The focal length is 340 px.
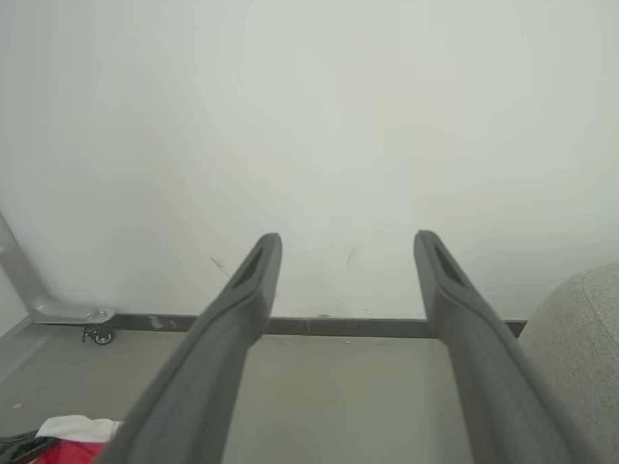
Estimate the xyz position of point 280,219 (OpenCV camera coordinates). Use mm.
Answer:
(-50, -23, 622)

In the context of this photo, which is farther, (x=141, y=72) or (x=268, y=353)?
(x=268, y=353)

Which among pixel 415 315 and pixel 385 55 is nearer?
pixel 385 55

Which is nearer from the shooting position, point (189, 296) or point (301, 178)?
point (301, 178)

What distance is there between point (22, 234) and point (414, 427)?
3.003ft

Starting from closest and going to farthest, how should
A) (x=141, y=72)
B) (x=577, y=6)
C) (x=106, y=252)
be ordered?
(x=577, y=6)
(x=141, y=72)
(x=106, y=252)

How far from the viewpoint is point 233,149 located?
581 millimetres

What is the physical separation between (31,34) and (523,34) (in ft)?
2.417

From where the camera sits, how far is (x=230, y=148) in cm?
58.1

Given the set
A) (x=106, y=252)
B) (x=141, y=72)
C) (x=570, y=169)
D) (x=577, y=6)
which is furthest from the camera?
(x=106, y=252)

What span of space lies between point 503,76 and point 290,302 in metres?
0.533

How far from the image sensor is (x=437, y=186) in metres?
0.528

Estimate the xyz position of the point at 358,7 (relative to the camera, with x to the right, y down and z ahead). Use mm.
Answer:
(63, -288, 448)

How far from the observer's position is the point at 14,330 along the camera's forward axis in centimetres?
77.9

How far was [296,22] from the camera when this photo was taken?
47.4 centimetres

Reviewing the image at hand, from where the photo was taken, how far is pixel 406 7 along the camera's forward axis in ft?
1.425

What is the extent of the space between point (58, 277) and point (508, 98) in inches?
38.92

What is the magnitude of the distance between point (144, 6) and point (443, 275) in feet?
1.988

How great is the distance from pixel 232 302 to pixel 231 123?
0.524m

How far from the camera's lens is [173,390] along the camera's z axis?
64 millimetres

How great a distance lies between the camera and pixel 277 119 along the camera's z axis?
0.541 m

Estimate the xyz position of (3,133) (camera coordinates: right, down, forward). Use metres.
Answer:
(-0.584, -0.188, 0.679)

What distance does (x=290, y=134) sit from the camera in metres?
0.547
